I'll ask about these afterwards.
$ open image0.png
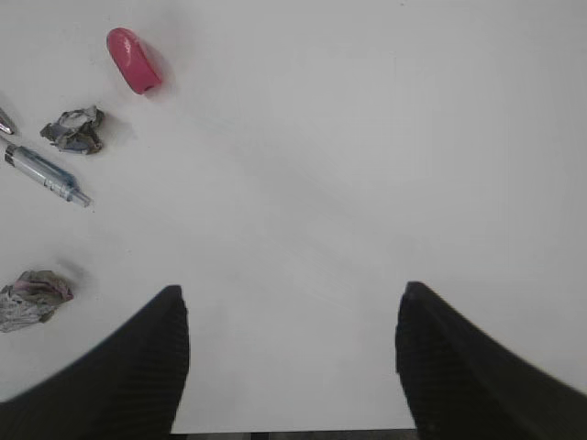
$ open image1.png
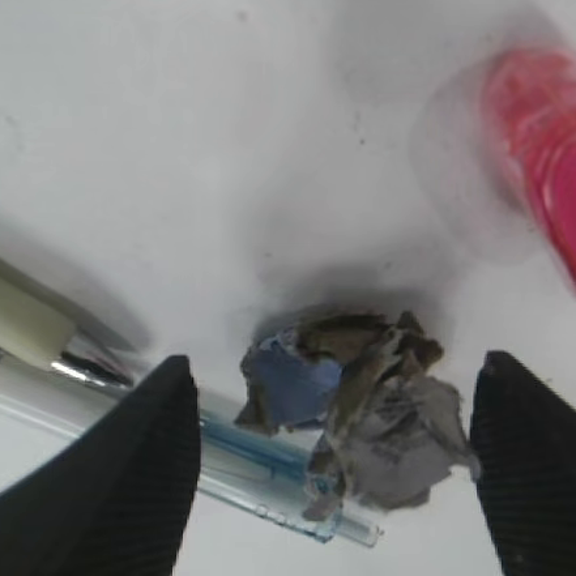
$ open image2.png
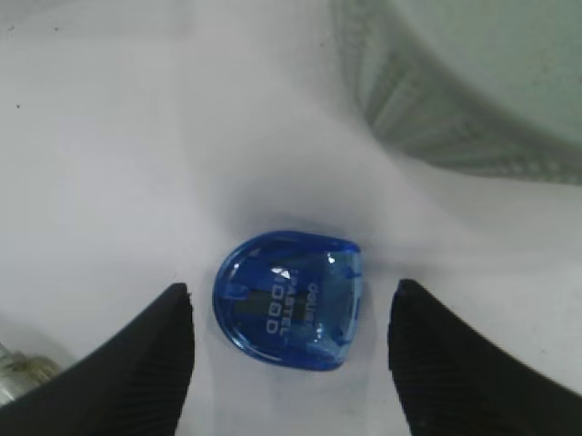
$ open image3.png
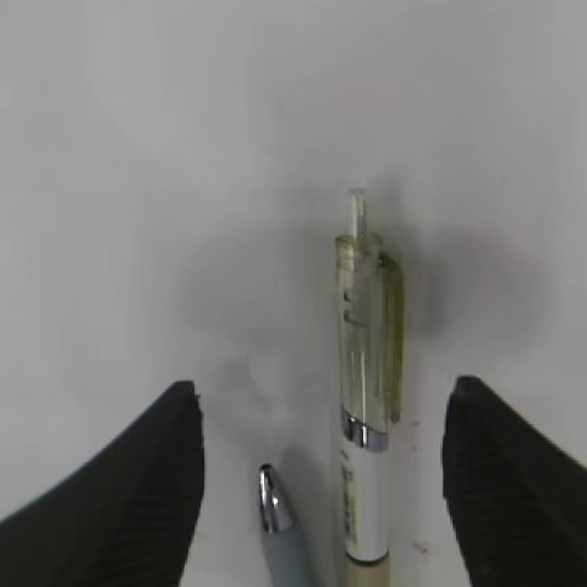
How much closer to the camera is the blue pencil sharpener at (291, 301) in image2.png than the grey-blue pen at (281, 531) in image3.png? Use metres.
0.034
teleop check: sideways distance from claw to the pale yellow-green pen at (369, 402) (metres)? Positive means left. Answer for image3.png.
-0.012
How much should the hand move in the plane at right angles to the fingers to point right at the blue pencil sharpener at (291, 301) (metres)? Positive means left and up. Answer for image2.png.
-0.001, -0.001
